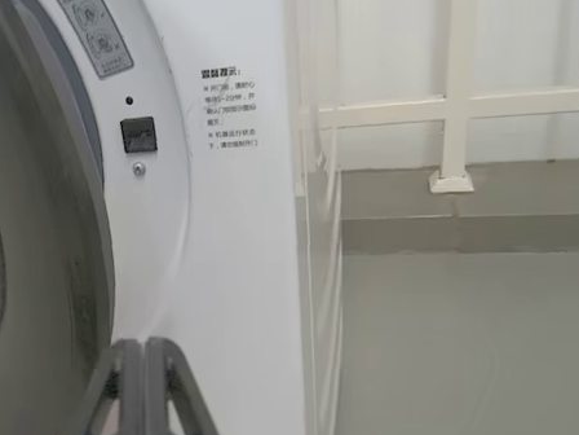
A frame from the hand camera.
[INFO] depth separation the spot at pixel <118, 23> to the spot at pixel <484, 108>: 93 cm
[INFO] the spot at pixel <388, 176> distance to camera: 145 cm
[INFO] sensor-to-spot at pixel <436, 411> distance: 87 cm
